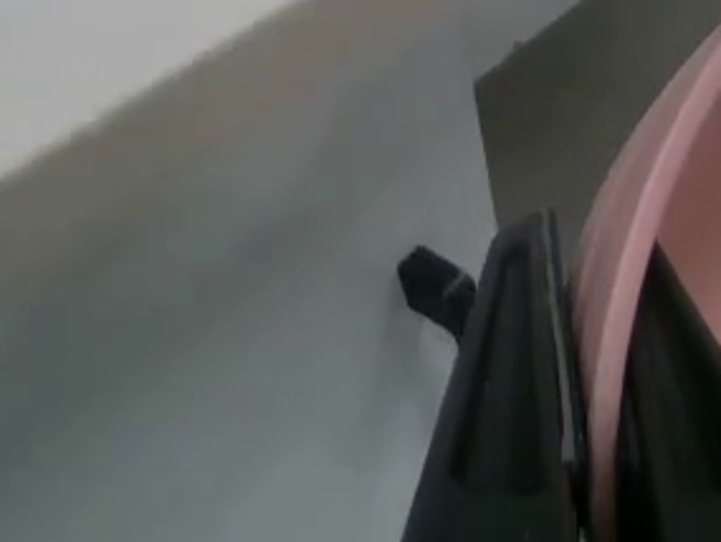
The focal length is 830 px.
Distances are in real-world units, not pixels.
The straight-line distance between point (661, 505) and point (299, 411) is 18.2 cm.
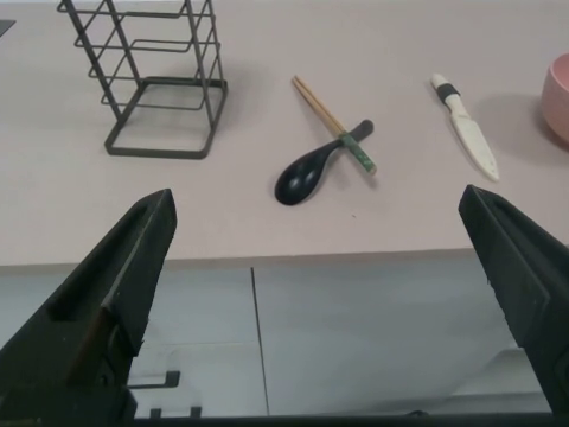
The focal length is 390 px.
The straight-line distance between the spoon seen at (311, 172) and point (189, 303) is 19.6 cm.
